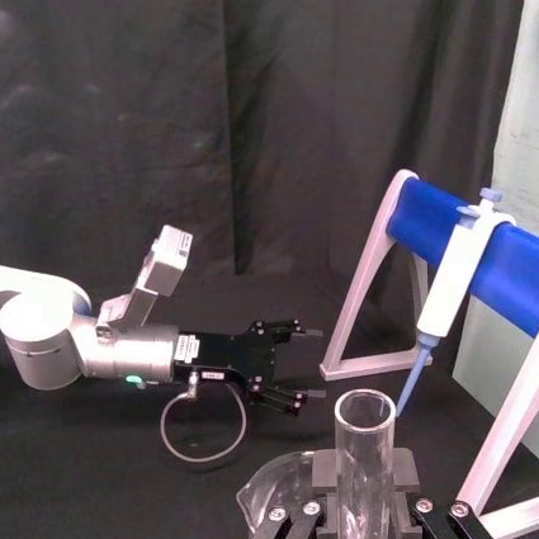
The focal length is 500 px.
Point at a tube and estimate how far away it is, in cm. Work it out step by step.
Position in the image: (364, 411)
Edges: (337, 478), (392, 478)
Apparent size = 392 - 337 = 55 px
Physical size: about 1.5 cm
Distance = focal length * physical size / apparent size = 500 * 1.5 / 55 = 13.6 cm
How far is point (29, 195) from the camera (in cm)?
75.1
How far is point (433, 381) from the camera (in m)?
0.687
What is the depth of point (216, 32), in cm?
73.1
